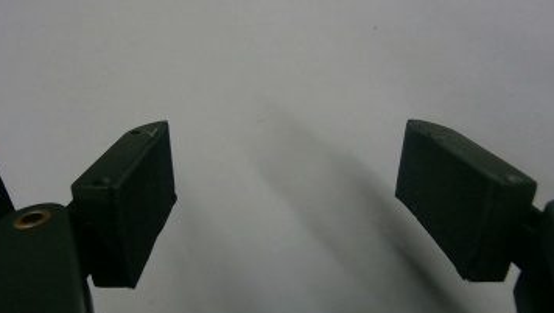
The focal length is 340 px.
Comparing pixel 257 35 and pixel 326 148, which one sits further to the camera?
pixel 257 35

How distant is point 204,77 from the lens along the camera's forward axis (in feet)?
0.55

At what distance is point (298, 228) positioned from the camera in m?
0.13

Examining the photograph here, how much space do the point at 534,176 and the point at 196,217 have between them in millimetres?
125

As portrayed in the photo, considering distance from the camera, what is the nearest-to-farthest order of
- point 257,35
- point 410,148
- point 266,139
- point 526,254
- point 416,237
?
point 526,254
point 410,148
point 416,237
point 266,139
point 257,35

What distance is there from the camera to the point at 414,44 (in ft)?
0.48

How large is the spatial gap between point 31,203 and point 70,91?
0.07 m

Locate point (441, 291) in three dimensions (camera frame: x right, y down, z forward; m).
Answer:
(0.054, 0.044, 0.113)

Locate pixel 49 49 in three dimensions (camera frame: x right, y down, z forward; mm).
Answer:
(-144, -68, 204)

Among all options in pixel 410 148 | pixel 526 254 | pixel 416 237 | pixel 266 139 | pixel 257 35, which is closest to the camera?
pixel 526 254

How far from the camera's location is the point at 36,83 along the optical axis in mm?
196

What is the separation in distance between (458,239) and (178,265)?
0.10m

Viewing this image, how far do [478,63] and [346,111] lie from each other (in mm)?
55

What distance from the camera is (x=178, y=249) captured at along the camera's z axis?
13.9cm

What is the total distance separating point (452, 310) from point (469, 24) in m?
0.11

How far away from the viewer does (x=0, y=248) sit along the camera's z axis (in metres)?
0.06

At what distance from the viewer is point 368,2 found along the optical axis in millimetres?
160

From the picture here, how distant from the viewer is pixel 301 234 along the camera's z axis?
130 mm

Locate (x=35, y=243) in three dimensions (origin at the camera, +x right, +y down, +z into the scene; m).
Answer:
(-0.045, 0.016, 0.060)

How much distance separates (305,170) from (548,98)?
92 mm

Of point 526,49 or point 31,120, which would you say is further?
point 31,120

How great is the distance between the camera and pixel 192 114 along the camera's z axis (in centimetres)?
16.1

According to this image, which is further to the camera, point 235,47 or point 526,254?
point 235,47
